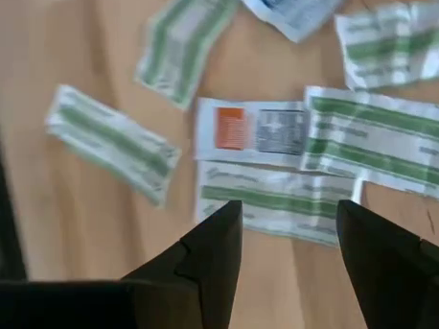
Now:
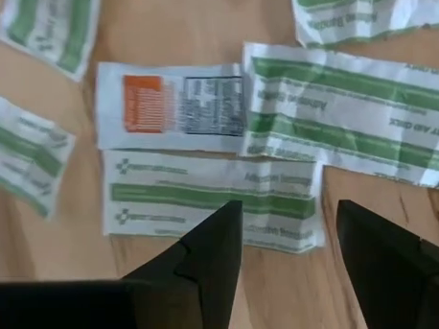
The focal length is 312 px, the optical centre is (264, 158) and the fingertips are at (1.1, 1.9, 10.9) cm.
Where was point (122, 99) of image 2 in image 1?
[214, 124]
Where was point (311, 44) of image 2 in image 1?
[356, 88]
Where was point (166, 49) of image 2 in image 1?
[248, 89]
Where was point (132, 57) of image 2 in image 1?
[224, 94]
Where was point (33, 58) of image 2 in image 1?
[155, 94]
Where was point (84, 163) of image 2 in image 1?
[186, 169]
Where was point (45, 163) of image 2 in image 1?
[158, 168]
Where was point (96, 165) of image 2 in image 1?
[193, 171]
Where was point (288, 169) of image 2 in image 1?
[336, 182]
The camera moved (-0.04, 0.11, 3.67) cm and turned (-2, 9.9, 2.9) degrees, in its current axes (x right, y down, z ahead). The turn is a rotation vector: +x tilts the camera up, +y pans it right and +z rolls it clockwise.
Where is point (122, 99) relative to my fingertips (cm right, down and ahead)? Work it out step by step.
Same point in image 1: (214, 124)
Lens distortion: small
Without the rotation = (214, 124) rotated by (2, -9.9, -2.9) degrees = (154, 115)
Disparity in x = 154 - 122 = 32 px
Pixels from centre = 154 - 264 = -110 px
Depth = (focal length * move right - pixels from centre * move ahead) / disparity = (312 * (-0.04) - (-110) * 3.67) / 32 = (-12.48 - (-403.7)) / 32 = 391.22 / 32 = 12.2 cm
Right of the camera = (x - centre x) * depth / focal length = (122 - 264) * 12.2 / 312 = -5.6 cm
Down from the camera = (y - centre y) * depth / focal length = (99 - 158) * 12.2 / 312 = -2.3 cm
From the fingertips = (right, down, depth) - fingertips = (-5.6, -2.3, 12.2) - (1.1, 1.9, 10.9) = (-6.7, -4.2, 1.3) cm
Between the fingers? no
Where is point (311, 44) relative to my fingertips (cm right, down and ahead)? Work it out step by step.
Same point in image 1: (356, 88)
Lens distortion: small
Without the rotation = (356, 88) rotated by (2, -9.9, -2.9) degrees = (296, 76)
Disparity in y = 76 - 44 = 32 px
Pixels from centre = 76 - 158 = -82 px
Depth = (focal length * move down - pixels from centre * move ahead) / disparity = (312 * 0.11 - (-82) * 3.67) / 32 = (34.32 - (-300.94)) / 32 = 335.26 / 32 = 10.5 cm
Right of the camera = (x - centre x) * depth / focal length = (311 - 264) * 10.5 / 312 = 1.6 cm
Down from the camera = (y - centre y) * depth / focal length = (44 - 158) * 10.5 / 312 = -3.8 cm
From the fingertips = (right, down, depth) - fingertips = (1.6, -3.8, 10.5) - (1.1, 1.9, 10.9) = (0.5, -5.7, -0.4) cm
Between the fingers? no
